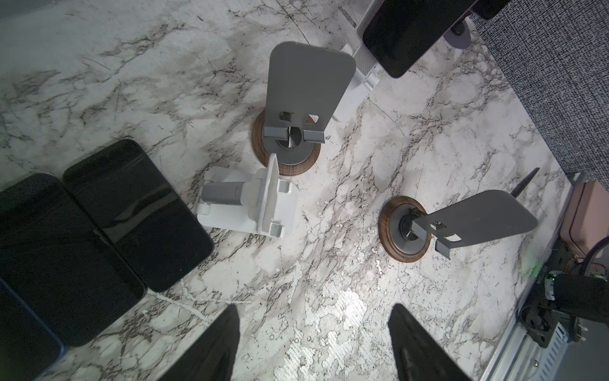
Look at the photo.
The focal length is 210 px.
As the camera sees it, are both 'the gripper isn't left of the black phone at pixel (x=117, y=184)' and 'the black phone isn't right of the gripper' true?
yes

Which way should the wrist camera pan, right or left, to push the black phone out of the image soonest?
right

